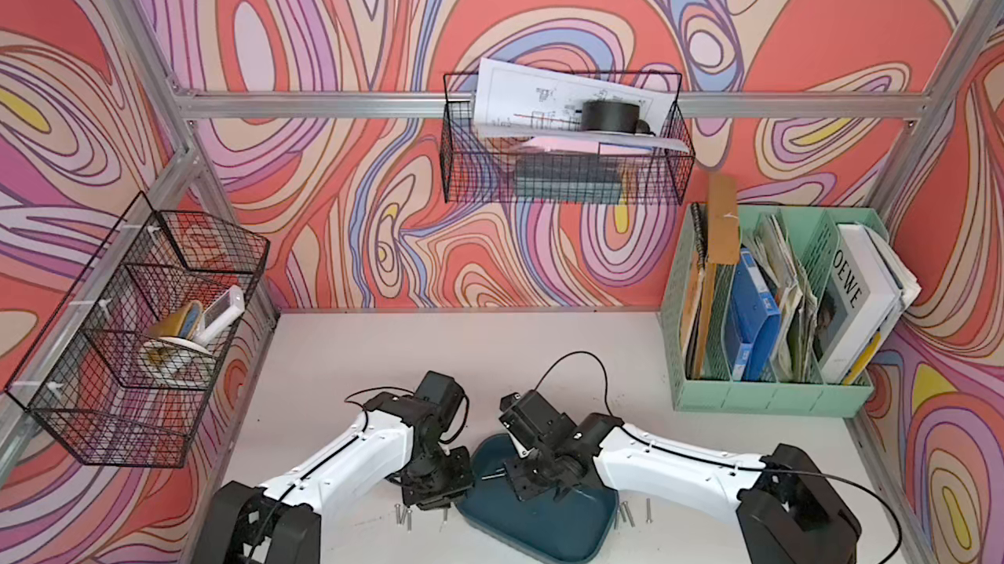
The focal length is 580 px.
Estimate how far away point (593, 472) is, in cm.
65.0
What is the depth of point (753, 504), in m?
0.498
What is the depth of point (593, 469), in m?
0.646
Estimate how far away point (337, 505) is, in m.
0.521
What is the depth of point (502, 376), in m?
1.263
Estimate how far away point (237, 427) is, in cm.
108.1
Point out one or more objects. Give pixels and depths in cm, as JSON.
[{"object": "white tube in left basket", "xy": [220, 315], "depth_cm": 75.6}]
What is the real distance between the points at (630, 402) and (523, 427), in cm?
40.4
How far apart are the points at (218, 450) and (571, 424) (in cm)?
71.4
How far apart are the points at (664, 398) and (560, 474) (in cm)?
48.1
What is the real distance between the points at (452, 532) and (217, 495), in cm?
49.5
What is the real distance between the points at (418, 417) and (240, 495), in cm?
21.2
